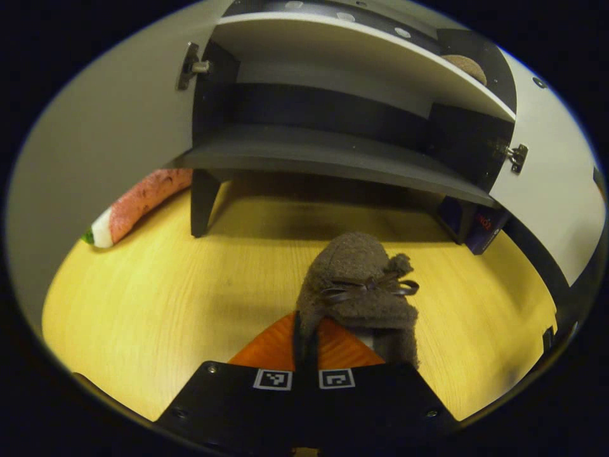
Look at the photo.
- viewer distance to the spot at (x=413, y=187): 20.0 cm
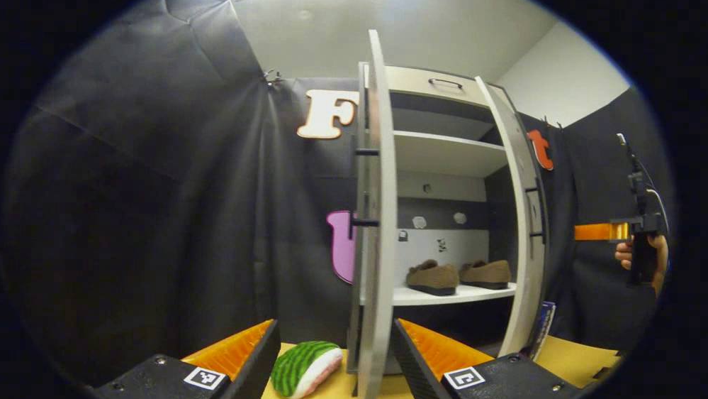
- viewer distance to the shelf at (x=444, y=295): 46.4 cm
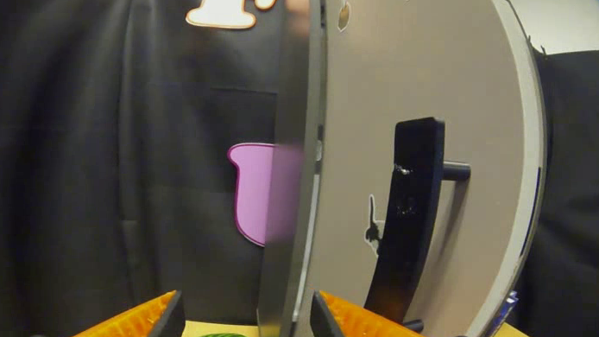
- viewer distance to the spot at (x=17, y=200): 25.6 cm
